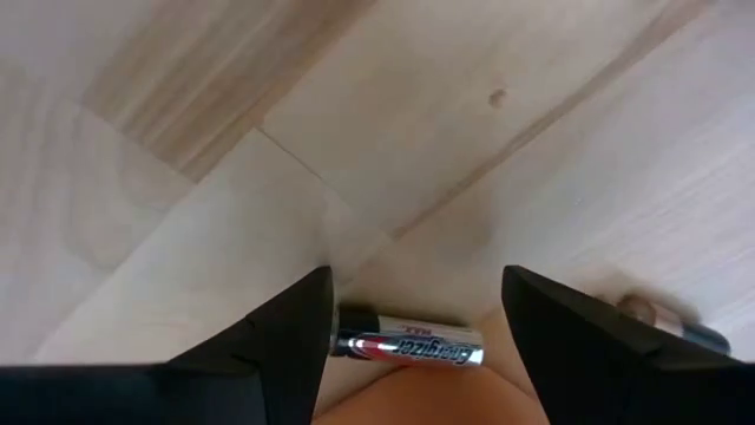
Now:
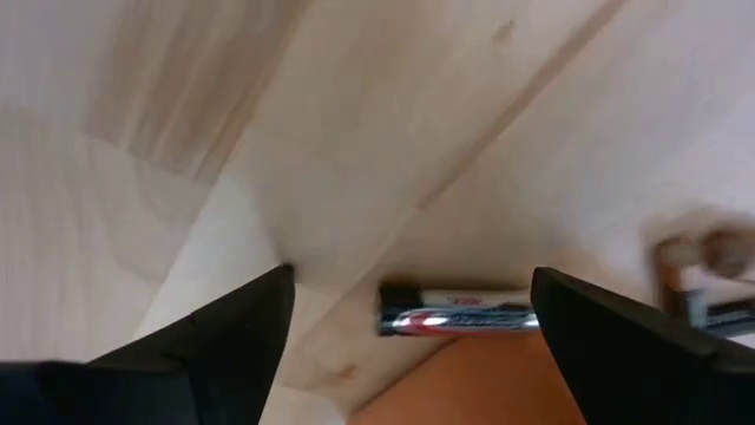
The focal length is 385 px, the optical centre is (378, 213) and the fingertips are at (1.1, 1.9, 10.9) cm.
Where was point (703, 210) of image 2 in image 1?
[625, 275]
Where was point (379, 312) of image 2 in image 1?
[335, 332]
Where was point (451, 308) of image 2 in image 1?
[403, 336]
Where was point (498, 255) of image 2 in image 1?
[453, 292]
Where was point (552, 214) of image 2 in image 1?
[510, 254]
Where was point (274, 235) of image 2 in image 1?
[244, 242]
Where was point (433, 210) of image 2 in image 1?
[405, 241]
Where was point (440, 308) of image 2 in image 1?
[393, 334]
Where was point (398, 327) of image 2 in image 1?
[350, 351]
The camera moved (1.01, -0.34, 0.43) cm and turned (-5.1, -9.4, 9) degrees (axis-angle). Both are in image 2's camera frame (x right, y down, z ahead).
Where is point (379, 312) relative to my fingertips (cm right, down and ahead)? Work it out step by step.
In image 1: (335, 332)
Lens distortion: small
Without the rotation = (335, 332) rotated by (5.1, 9.4, -9) degrees = (414, 296)
Parallax in x = 414 - 379 = 35 px
Pixels from centre = 414 - 378 = 36 px
Depth = (focal length * move right - pixels from centre * move ahead) / parallax = (385 * 1.01 - 36 * 0.43) / 35 = (388.85 - 15.48) / 35 = 373.37 / 35 = 10.7 cm
Right of the camera = (x - centre x) * depth / focal length = (379 - 378) * 10.7 / 385 = 0.0 cm
Down from the camera = (y - centre y) * depth / focal length = (312 - 213) * 10.7 / 385 = 2.8 cm
Offset = (right, down, depth) - fingertips = (0.0, 2.8, 10.7) - (1.1, 1.9, 10.9) = (-1.1, 0.9, -0.2) cm
Would the fingertips close on that exact spot? yes
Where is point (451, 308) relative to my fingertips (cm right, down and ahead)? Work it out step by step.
In image 1: (403, 336)
Lens distortion: small
Without the rotation = (403, 336) rotated by (5.1, 9.4, -9) degrees = (483, 292)
Parallax in x = 483 - 451 = 32 px
Pixels from centre = 483 - 378 = 105 px
Depth = (focal length * move right - pixels from centre * move ahead) / parallax = (385 * 1.01 - 105 * 0.43) / 32 = (388.85 - 45.15) / 32 = 343.7 / 32 = 10.7 cm
Right of the camera = (x - centre x) * depth / focal length = (451 - 378) * 10.7 / 385 = 2.0 cm
Down from the camera = (y - centre y) * depth / focal length = (308 - 213) * 10.7 / 385 = 2.6 cm
Offset = (right, down, depth) - fingertips = (2.0, 2.6, 10.7) - (1.1, 1.9, 10.9) = (0.9, 0.7, -0.2) cm
Would the fingertips close on that exact spot? yes
